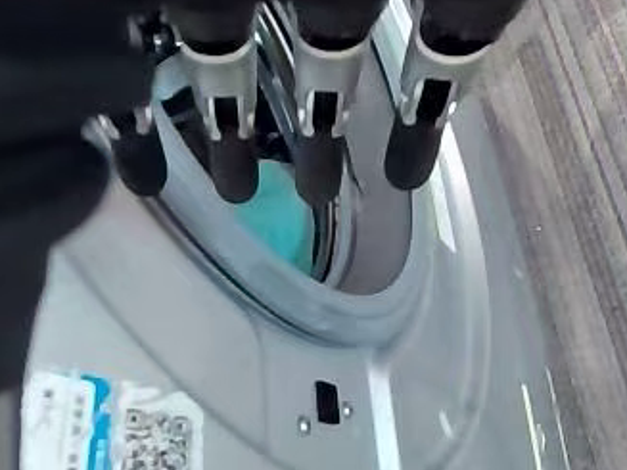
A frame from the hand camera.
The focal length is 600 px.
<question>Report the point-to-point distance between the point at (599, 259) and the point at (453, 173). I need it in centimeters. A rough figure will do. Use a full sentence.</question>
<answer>The estimated distance from the point at (453, 173) to the point at (599, 259) is 19 cm.</answer>
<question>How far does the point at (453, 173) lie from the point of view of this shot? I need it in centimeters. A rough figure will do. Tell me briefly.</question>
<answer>The depth at the point at (453, 173) is 54 cm.</answer>
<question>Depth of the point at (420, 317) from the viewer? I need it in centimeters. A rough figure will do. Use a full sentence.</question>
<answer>The z-distance from the camera to the point at (420, 317) is 36 cm.</answer>
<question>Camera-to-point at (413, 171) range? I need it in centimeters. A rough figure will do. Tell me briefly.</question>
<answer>The point at (413, 171) is at a depth of 18 cm.</answer>
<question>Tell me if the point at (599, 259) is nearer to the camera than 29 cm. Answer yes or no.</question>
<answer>no</answer>
